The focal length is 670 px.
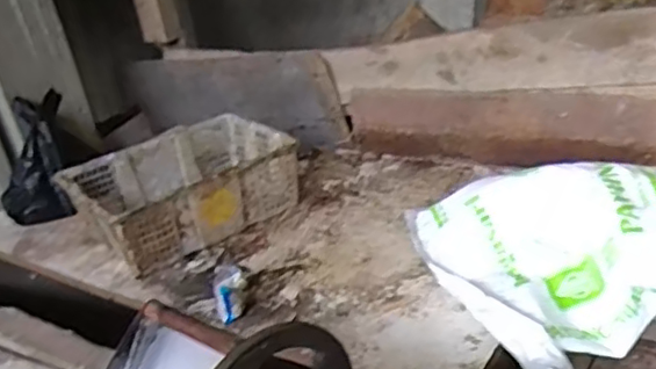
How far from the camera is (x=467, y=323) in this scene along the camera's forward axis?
1.14 m

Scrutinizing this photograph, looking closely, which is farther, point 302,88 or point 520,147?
point 302,88

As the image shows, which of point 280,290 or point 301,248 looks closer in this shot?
point 280,290

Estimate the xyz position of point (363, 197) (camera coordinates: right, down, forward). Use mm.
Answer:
(89, 33, 1621)

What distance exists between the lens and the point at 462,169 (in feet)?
5.55

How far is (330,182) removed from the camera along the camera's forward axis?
1721 mm

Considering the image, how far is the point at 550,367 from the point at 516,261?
0.752 ft

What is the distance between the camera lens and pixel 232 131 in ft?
6.02

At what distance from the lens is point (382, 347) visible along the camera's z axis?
112.3 centimetres

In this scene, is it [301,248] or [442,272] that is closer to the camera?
[442,272]

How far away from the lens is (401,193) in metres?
1.61

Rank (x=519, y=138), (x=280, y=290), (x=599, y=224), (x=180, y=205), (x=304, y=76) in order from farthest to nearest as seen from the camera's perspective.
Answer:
1. (x=304, y=76)
2. (x=519, y=138)
3. (x=180, y=205)
4. (x=280, y=290)
5. (x=599, y=224)

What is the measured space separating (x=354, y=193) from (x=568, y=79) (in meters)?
0.57

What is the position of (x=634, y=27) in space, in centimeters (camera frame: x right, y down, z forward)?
(65.9, -33.7, 141.9)

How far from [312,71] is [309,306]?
82.3 cm

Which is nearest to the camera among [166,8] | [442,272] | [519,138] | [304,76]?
[442,272]

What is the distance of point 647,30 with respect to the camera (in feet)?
4.63

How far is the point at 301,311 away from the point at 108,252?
0.55m

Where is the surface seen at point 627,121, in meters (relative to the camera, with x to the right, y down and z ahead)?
(0.684, -0.144, 1.499)

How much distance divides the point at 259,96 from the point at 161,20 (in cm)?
44.0

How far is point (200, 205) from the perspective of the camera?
1.50 metres

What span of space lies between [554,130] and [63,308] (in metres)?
1.33

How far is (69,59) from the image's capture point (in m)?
2.02
